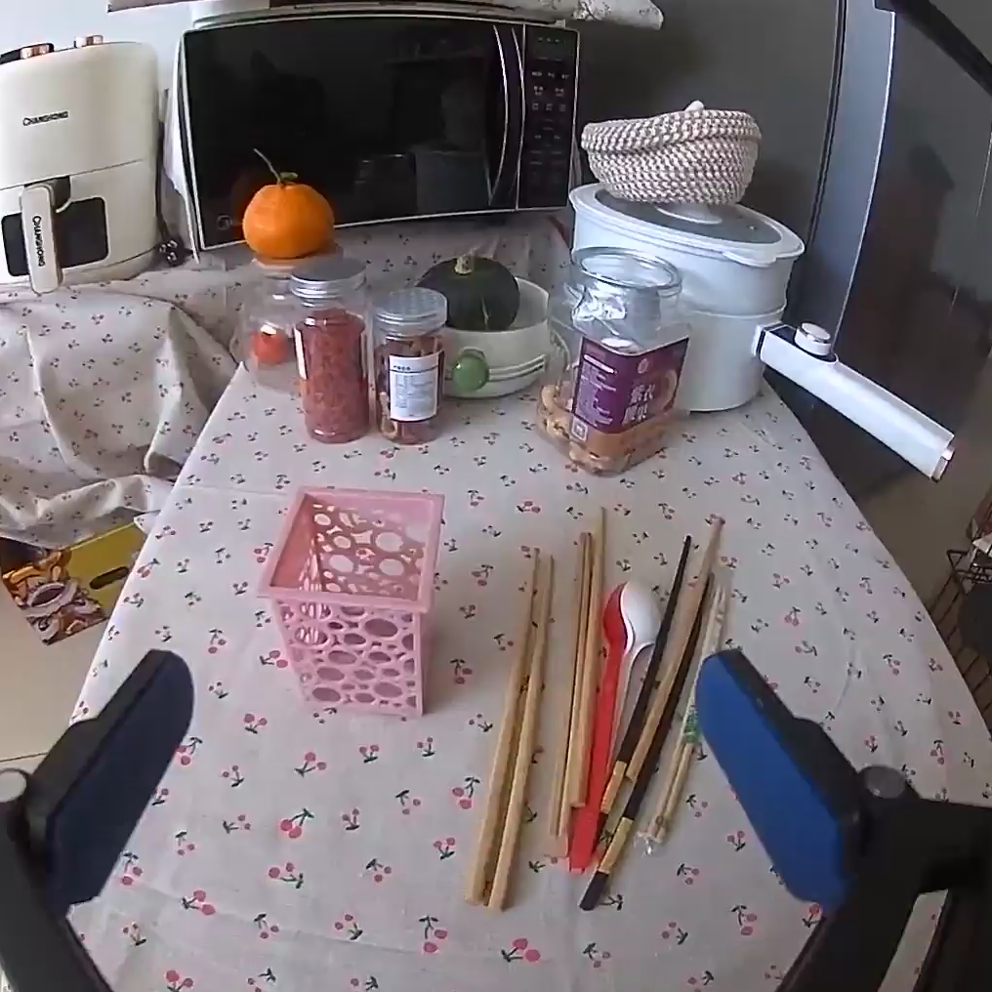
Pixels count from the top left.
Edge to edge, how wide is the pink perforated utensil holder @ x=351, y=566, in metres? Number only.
0.075
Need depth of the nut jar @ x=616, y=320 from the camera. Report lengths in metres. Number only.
0.407
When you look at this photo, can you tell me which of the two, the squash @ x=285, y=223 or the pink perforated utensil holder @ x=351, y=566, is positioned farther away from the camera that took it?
squash
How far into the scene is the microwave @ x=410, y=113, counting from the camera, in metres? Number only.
0.556
